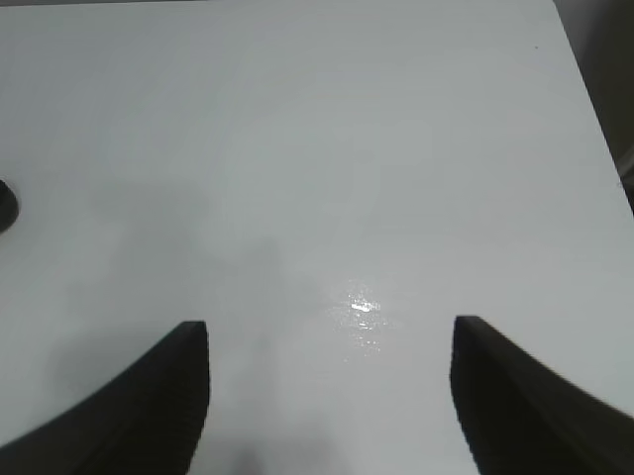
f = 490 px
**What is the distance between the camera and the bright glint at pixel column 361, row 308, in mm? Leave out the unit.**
370

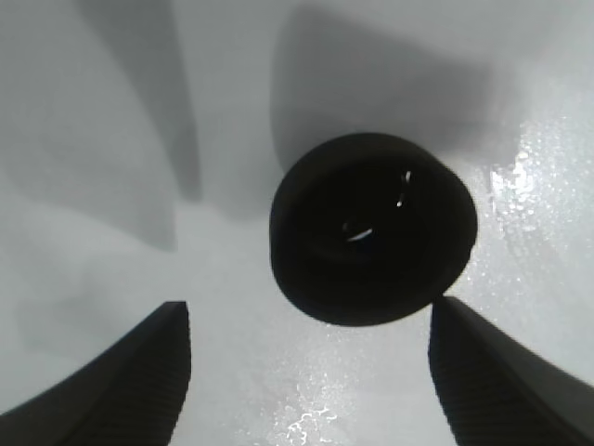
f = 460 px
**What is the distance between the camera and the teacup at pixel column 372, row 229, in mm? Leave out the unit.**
148

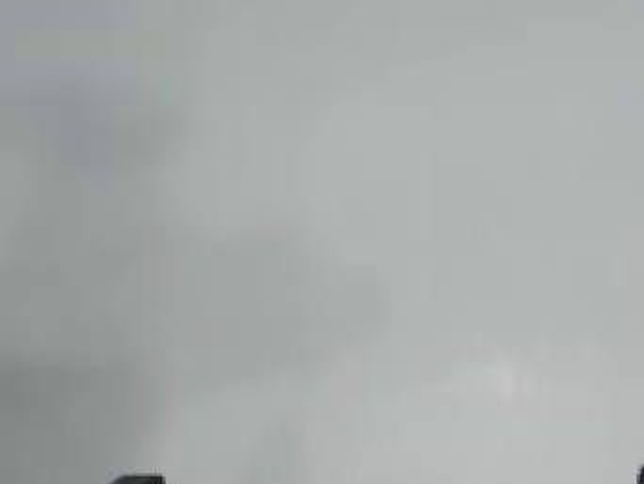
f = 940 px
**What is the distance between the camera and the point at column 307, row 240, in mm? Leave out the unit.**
446

